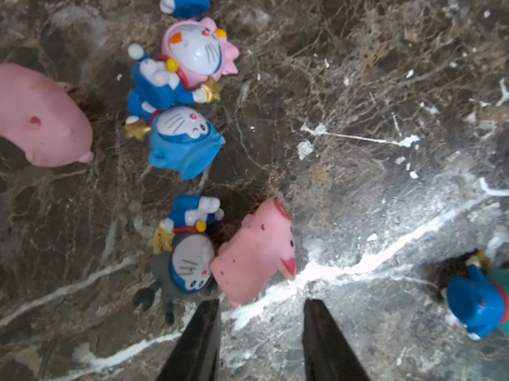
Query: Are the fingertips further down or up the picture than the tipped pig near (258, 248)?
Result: The fingertips are further down in the picture.
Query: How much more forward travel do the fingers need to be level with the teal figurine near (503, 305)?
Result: That'd be 2.0 cm.
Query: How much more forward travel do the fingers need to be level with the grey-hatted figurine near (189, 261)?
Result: That'd be 2.4 cm.
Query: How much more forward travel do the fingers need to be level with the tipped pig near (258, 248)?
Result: That'd be 2.4 cm.
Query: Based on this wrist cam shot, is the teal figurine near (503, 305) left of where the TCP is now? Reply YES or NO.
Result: NO
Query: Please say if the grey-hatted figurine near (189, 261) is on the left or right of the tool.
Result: From what I can see, left.
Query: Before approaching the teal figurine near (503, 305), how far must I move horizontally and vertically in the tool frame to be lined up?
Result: Go 11.3 cm right and 2.5 cm down.
